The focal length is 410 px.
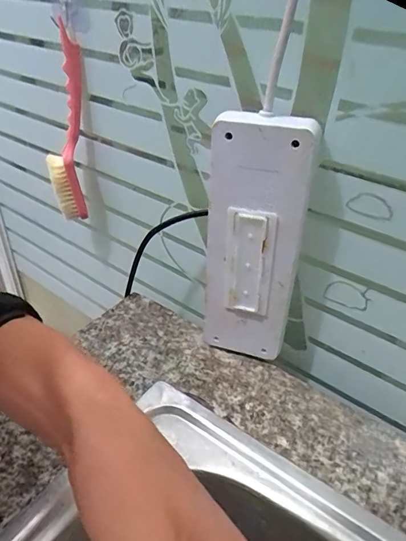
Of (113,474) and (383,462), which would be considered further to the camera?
(383,462)

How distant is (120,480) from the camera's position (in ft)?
0.559

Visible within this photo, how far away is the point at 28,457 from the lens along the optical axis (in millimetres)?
314

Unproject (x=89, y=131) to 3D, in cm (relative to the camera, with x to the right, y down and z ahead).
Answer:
(-12.8, -15.7, 46.4)

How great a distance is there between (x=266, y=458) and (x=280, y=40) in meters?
0.300

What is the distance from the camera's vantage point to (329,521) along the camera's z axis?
0.286m

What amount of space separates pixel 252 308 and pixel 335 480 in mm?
148

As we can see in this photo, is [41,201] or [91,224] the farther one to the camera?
[41,201]

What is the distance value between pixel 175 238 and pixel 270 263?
14.8 centimetres

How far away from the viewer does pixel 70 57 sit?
1.373 ft

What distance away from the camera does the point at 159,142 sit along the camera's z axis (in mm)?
407

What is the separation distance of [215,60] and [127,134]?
0.136 metres

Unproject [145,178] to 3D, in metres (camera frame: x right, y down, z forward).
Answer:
(-0.062, -0.099, 0.441)

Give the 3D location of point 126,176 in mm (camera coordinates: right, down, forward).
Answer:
(-85, -105, 459)

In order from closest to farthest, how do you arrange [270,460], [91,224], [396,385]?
[270,460]
[396,385]
[91,224]

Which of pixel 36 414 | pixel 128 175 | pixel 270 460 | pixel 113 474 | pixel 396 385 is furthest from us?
pixel 128 175

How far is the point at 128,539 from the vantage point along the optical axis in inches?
6.22

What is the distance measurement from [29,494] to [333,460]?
229 millimetres

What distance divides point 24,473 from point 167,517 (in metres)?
0.185

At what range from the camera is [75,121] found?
446 mm

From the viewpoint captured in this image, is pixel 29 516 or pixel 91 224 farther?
pixel 91 224

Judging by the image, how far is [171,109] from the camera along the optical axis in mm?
380

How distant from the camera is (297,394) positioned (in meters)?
0.374
